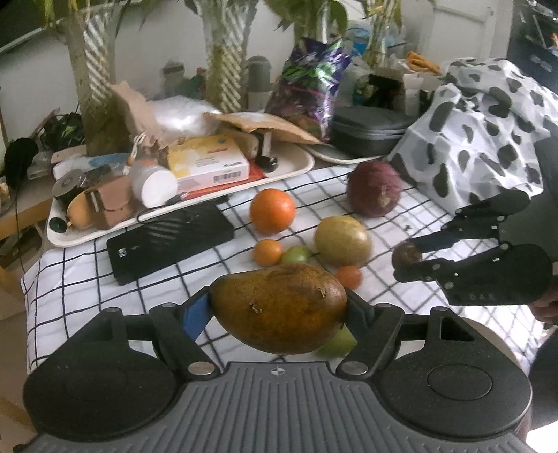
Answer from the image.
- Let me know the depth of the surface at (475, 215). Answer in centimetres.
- about 19.6 centimetres
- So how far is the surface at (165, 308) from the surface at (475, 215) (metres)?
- about 0.261 metres
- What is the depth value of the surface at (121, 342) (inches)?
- about 2.5 inches
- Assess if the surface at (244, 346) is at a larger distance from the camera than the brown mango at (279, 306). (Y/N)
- Y
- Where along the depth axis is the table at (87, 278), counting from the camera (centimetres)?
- about 22.6 centimetres
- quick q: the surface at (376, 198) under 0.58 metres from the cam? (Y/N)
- Y
